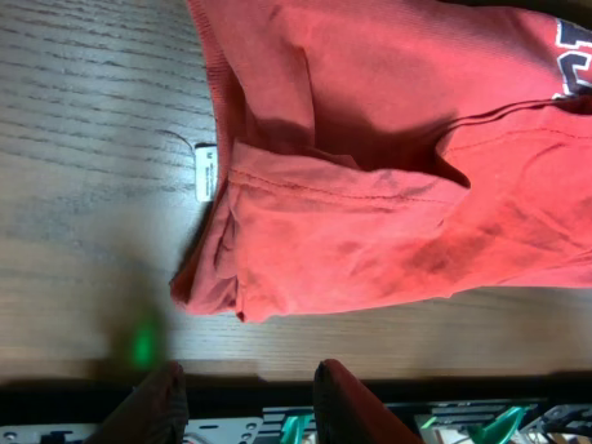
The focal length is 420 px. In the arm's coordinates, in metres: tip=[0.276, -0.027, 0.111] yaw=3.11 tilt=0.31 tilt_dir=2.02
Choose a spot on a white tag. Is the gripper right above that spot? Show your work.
White tag: pixel (205, 152)
Spot straight below the gripper: (209, 124)
Gap right in the image ≈ -0.003 m
Gap up in the image ≈ -0.014 m
Image right, in the arm's axes = (cos(yaw), sin(yaw)) = (cos(3.11), sin(3.11)) = (-1.000, 0.032)
Image up, in the arm's axes = (-sin(yaw), cos(yaw)) = (-0.032, -1.000)
Move = gap right * image right + gap up * image up = -0.003 * (-1.000, 0.032) + (-0.014) * (-0.032, -1.000) = (0.003, 0.014) m
Goal = tip + move = (0.276, -0.027) + (0.003, 0.014) = (0.279, -0.013) m
Length of the move = sqrt(0.003^2 + 0.014^2) = 0.014 m
Lined up (within 0.02 m)? 0.014 < 0.02, so yes
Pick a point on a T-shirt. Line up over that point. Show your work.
T-shirt: pixel (437, 128)
Spot straight below the gripper: (209, 124)
Gap right in the image ≈ 0.100 m
Gap up in the image ≈ 0.001 m
Image right, in the arm's axes = (cos(yaw), sin(yaw)) = (cos(3.11), sin(3.11)) = (-1.000, 0.032)
Image up, in the arm's axes = (-sin(yaw), cos(yaw)) = (-0.032, -1.000)
Move = gap right * image right + gap up * image up = 0.100 * (-1.000, 0.032) + 0.001 * (-0.032, -1.000) = (-0.100, 0.002) m
Goal = tip + move = (0.276, -0.027) + (-0.100, 0.002) = (0.176, -0.025) m
Length of the move = sqrt((-0.100)^2 + 0.002^2) = 0.100 m
Lined up already (within 0.02 m)? 0.100 >= 0.02, so no
